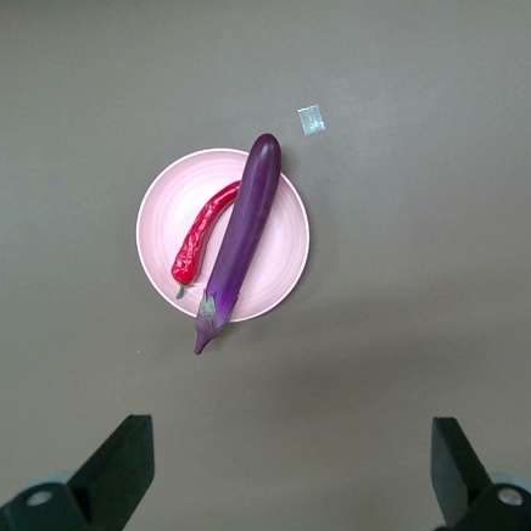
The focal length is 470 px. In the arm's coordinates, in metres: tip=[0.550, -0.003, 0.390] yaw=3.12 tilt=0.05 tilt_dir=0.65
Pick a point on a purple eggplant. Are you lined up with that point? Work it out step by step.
Purple eggplant: pixel (253, 201)
Where the gripper would land: (330, 260)
Offset right in the picture: about -0.079 m
Offset up in the picture: about 0.071 m
Picture right, in the arm's axes = (cos(yaw), sin(yaw)) = (cos(3.12), sin(3.12)) = (-1.000, 0.022)
Picture up, in the arm's axes = (-sin(yaw), cos(yaw)) = (-0.022, -1.000)
Move = offset right * picture right + offset up * picture up = -0.079 * (-1.000, 0.022) + 0.071 * (-0.022, -1.000) = (0.077, -0.073) m
Goal = tip + move = (0.550, -0.003) + (0.077, -0.073) = (0.627, -0.076) m
Length of the move = sqrt(0.077^2 + (-0.073)^2) = 0.106 m
Lined up (within 0.02 m)? 0.106 >= 0.02, so no
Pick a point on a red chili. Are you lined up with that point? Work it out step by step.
Red chili: pixel (189, 256)
Where the gripper would land: (330, 260)
Offset right in the picture: about -0.157 m
Offset up in the picture: about 0.012 m
Picture right, in the arm's axes = (cos(yaw), sin(yaw)) = (cos(3.12), sin(3.12)) = (-1.000, 0.022)
Picture up, in the arm's axes = (-sin(yaw), cos(yaw)) = (-0.022, -1.000)
Move = offset right * picture right + offset up * picture up = -0.157 * (-1.000, 0.022) + 0.012 * (-0.022, -1.000) = (0.157, -0.015) m
Goal = tip + move = (0.550, -0.003) + (0.157, -0.015) = (0.707, -0.018) m
Length of the move = sqrt(0.157^2 + (-0.015)^2) = 0.158 m
Lined up (within 0.02 m)? 0.158 >= 0.02, so no
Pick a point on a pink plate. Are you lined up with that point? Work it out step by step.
Pink plate: pixel (172, 201)
Where the gripper would land: (330, 260)
Offset right in the picture: about -0.182 m
Offset up in the picture: about 0.073 m
Picture right, in the arm's axes = (cos(yaw), sin(yaw)) = (cos(3.12), sin(3.12)) = (-1.000, 0.022)
Picture up, in the arm's axes = (-sin(yaw), cos(yaw)) = (-0.022, -1.000)
Move = offset right * picture right + offset up * picture up = -0.182 * (-1.000, 0.022) + 0.073 * (-0.022, -1.000) = (0.180, -0.077) m
Goal = tip + move = (0.550, -0.003) + (0.180, -0.077) = (0.730, -0.080) m
Length of the move = sqrt(0.180^2 + (-0.077)^2) = 0.196 m
Lined up (within 0.02 m)? 0.196 >= 0.02, so no
